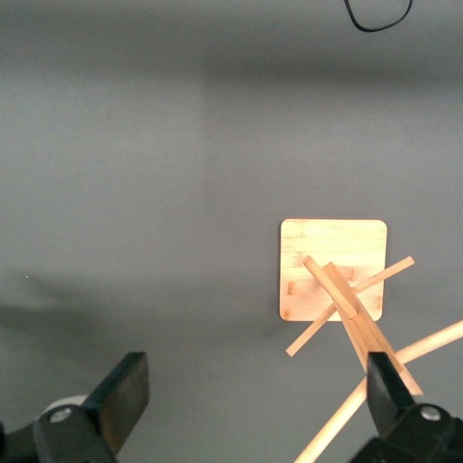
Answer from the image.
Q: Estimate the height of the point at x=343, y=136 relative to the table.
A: 0.0 cm
